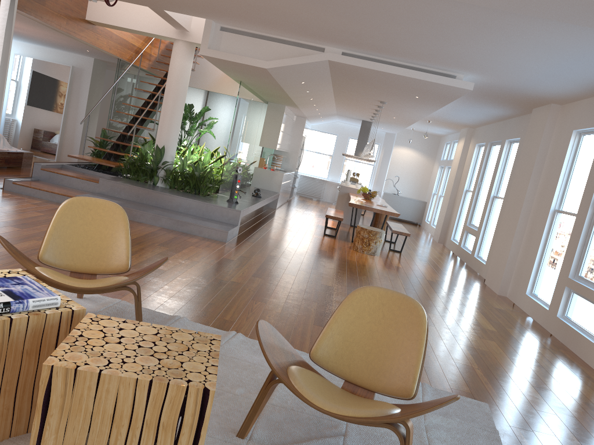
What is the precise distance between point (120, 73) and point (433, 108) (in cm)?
565

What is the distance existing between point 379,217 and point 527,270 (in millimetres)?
4808

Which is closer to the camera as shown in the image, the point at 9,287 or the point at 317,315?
the point at 9,287

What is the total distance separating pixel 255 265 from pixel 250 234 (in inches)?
75.3

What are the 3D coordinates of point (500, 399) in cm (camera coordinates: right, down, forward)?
(139, 121, 351)

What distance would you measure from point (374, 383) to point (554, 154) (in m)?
5.44

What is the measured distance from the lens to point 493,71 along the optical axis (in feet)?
19.2

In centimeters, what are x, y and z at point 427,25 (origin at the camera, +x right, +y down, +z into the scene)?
(118, -179, 467)

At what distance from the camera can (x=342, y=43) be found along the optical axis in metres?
6.14

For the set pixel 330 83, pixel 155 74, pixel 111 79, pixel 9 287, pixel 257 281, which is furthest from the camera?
pixel 111 79

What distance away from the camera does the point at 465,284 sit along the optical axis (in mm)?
7464

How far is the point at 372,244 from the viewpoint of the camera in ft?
26.8

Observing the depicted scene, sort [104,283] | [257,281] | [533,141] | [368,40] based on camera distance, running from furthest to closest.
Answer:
[533,141], [368,40], [257,281], [104,283]

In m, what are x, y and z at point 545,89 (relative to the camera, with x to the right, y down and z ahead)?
(2.98, -1.59, 6.16)

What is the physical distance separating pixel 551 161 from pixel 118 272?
578 centimetres

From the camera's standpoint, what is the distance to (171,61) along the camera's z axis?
7731mm

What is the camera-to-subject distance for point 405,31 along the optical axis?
16.5 ft

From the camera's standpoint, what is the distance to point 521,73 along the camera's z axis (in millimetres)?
5673

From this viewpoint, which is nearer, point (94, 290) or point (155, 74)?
point (94, 290)

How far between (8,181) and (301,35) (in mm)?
4304

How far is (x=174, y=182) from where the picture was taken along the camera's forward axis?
7897 millimetres

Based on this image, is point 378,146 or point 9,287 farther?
point 378,146

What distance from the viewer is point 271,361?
2.23 m
